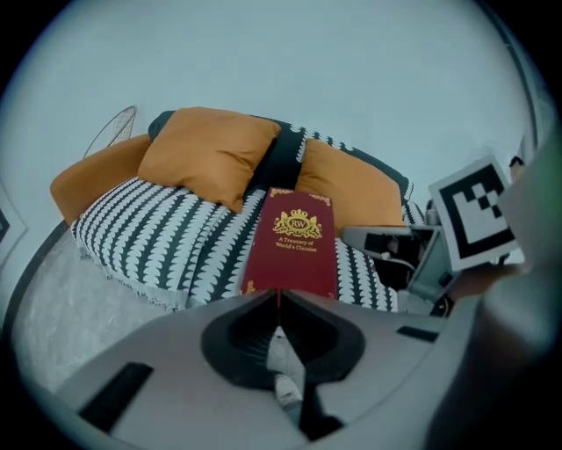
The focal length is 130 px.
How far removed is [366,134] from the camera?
1.701 ft

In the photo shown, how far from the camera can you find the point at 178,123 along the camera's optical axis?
353 millimetres

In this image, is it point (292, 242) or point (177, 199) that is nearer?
point (292, 242)

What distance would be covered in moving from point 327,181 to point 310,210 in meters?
0.156

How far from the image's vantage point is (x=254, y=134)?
39.1cm

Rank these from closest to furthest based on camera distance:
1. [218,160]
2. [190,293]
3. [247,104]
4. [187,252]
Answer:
[190,293] < [187,252] < [218,160] < [247,104]

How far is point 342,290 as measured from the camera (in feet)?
0.960

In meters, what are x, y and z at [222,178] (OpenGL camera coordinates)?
(-0.169, 0.132, -0.347)

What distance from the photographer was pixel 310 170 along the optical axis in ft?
1.387

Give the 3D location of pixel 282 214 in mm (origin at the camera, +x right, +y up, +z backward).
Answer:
(0, 26, -299)

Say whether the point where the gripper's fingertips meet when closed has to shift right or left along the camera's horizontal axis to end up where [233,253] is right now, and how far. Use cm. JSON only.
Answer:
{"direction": "left", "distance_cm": 11.9}

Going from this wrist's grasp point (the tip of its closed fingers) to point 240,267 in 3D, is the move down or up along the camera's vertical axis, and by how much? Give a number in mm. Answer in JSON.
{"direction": "down", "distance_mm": 38}

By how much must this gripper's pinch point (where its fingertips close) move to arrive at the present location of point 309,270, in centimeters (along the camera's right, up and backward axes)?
(4.4, -3.2, -13.0)

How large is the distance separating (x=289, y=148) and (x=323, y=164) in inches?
7.81

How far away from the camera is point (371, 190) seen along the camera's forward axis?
0.430 metres

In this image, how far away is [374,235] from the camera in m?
0.106

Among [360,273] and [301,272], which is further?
[360,273]

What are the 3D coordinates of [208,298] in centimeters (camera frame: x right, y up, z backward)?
(-13.9, -13.8, -21.3)

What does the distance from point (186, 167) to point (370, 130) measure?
797mm

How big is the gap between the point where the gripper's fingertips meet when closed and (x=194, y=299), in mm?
216

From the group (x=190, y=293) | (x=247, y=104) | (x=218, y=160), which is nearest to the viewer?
(x=190, y=293)

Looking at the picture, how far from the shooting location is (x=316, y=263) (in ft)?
0.814

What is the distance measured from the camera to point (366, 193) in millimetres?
417

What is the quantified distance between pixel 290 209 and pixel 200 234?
0.215 metres

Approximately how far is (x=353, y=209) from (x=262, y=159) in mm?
421

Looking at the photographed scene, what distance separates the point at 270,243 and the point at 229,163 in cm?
27.2
